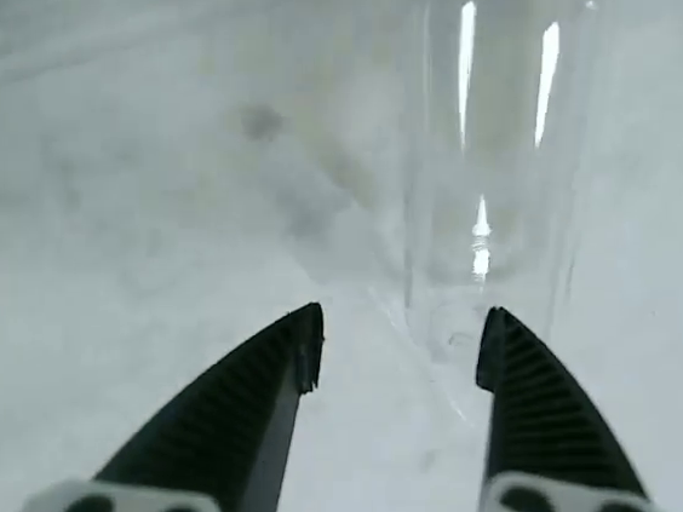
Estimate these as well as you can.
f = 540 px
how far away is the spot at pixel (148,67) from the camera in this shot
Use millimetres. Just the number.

146

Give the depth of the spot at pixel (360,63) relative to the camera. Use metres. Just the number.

0.14

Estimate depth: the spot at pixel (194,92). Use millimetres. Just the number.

148

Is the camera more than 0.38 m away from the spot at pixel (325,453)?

No.

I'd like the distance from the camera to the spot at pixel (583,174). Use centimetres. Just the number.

16

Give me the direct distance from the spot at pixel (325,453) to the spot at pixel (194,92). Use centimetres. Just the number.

13

